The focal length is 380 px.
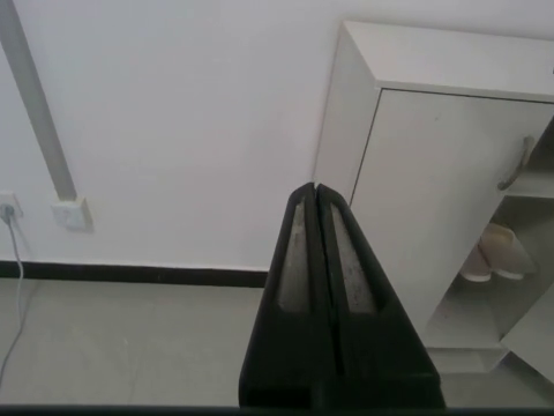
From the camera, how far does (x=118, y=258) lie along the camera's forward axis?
43.11 inches

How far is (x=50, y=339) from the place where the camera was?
101.8 cm

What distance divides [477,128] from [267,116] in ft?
1.430

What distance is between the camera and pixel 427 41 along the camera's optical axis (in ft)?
2.077

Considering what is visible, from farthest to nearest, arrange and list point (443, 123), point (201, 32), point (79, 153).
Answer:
point (79, 153)
point (201, 32)
point (443, 123)

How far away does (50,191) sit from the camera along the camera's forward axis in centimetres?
93.8

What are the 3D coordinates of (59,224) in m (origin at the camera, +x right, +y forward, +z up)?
(-0.565, 0.985, -0.044)

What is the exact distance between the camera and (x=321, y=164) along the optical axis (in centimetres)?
82.4

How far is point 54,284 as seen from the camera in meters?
1.134

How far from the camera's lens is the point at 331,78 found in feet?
2.475

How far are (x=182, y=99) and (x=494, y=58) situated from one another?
579mm

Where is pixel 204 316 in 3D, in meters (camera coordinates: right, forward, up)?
(-0.210, 1.096, -0.313)

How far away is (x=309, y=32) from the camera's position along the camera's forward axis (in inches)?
28.07

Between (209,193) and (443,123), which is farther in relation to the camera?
(209,193)

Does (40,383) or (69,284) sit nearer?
(40,383)

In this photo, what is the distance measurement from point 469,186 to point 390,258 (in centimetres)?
18.5

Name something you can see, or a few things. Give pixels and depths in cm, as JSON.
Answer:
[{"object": "cabinet", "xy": [436, 173], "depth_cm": 55.8}]

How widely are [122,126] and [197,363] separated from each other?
62.7 cm
